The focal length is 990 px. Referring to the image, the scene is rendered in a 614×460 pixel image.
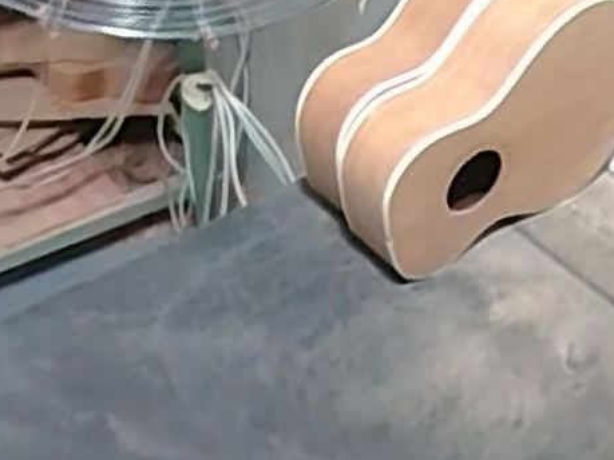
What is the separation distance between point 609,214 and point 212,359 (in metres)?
0.372

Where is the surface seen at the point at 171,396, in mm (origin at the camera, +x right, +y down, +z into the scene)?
(-102, 124, 747)

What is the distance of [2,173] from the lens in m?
1.829

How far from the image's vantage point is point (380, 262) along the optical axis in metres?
0.846

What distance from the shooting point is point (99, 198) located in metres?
1.900

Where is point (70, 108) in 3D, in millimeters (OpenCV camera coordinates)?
(-462, -236, 1906)

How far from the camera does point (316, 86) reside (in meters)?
0.812

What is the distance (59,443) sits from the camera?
720 mm

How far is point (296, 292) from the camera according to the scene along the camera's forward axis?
32.19 inches

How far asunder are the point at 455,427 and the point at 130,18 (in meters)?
0.726

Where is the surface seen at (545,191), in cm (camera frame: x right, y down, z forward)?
(20.4, -3.4, 86.6)

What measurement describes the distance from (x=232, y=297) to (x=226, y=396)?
95 mm

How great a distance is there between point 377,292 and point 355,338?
55mm

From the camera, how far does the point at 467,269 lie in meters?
0.843

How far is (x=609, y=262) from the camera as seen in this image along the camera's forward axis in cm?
85.3

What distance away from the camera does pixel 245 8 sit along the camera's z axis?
4.018 ft

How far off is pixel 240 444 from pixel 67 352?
6.79 inches
